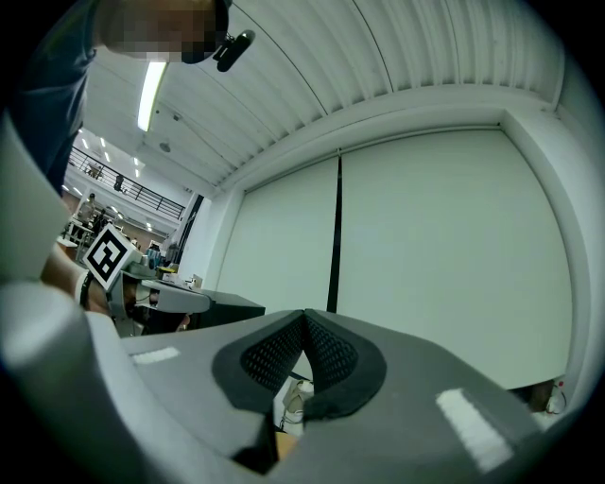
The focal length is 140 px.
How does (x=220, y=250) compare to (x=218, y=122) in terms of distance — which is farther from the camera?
(x=220, y=250)

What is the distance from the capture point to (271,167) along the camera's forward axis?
1795 millimetres

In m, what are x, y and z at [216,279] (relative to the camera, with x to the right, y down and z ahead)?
(-1.315, 0.600, 1.874)

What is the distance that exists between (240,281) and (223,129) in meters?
2.032

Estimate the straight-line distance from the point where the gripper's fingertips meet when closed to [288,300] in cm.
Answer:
111.9

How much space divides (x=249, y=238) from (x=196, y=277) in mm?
1182

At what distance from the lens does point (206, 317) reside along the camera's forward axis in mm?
493

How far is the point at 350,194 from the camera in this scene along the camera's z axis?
45.66 inches

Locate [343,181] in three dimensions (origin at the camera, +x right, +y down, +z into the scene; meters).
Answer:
(0.359, -0.526, 1.241)

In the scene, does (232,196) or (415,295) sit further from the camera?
(232,196)

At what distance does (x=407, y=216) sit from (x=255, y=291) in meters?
1.490

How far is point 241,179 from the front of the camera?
2.170m

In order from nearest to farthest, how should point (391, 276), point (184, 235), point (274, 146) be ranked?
point (391, 276), point (274, 146), point (184, 235)

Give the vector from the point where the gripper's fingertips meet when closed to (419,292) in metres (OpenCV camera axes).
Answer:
(0.663, 0.255, 0.553)

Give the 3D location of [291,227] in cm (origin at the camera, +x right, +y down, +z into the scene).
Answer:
(-12.9, -11.4, 139.2)

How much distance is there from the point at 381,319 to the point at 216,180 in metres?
3.495

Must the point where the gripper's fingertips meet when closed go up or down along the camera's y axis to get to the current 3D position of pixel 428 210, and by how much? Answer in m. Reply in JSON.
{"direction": "up", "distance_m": 0.239}

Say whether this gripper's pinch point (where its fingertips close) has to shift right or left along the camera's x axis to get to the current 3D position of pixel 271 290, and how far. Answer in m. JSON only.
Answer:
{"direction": "left", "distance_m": 0.298}

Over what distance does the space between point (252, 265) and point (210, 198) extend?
2.445 metres

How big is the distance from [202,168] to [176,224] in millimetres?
5622

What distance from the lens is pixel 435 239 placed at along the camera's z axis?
0.681 meters

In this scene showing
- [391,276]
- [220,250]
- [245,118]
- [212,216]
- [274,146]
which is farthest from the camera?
[212,216]

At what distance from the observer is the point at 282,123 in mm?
1443

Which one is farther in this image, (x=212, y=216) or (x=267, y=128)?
(x=212, y=216)

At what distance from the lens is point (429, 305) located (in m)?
0.598

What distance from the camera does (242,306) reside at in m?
0.650

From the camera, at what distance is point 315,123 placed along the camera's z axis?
134.6 centimetres
